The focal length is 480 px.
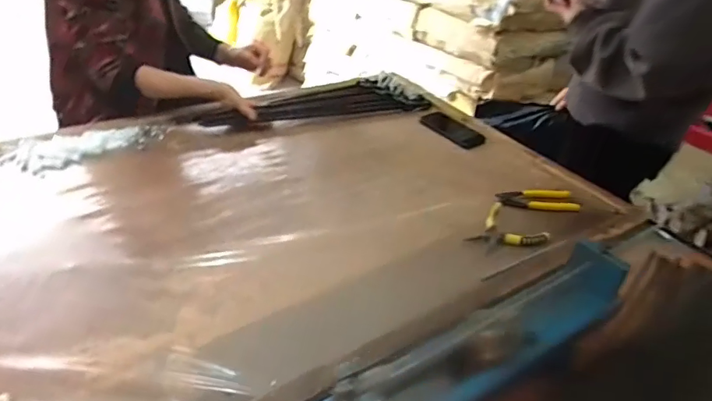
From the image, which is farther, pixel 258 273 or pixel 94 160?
pixel 94 160

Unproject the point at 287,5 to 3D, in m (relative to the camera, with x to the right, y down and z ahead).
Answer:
(-0.368, -1.050, 2.583)

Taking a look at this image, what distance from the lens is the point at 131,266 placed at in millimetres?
733

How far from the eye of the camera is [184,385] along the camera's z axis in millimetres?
586

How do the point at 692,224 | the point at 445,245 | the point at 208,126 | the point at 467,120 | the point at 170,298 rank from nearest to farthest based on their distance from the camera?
the point at 170,298 → the point at 445,245 → the point at 208,126 → the point at 467,120 → the point at 692,224

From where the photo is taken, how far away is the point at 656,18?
908 mm

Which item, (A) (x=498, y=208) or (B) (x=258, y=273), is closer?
(B) (x=258, y=273)

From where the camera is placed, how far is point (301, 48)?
273.4 centimetres

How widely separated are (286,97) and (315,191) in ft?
1.330

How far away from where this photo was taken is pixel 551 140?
1.308 m

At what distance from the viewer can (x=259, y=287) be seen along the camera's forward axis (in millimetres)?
740

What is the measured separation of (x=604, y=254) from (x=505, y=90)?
4.626ft

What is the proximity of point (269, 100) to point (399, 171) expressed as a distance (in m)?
0.375

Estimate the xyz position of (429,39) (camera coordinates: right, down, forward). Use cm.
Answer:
(30.3, -66.2, 196.9)

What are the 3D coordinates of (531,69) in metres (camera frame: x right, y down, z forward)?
(0.684, -0.508, 1.861)

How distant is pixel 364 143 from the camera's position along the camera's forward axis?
1.153 m

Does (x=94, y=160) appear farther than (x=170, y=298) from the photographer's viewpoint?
Yes

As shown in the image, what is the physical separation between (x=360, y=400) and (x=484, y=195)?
2.247ft

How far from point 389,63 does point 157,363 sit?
6.092 feet

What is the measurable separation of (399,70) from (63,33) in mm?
1412

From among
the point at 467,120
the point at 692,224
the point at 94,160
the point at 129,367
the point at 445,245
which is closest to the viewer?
the point at 129,367

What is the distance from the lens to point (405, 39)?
6.855ft

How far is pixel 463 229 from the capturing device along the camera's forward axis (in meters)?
0.869
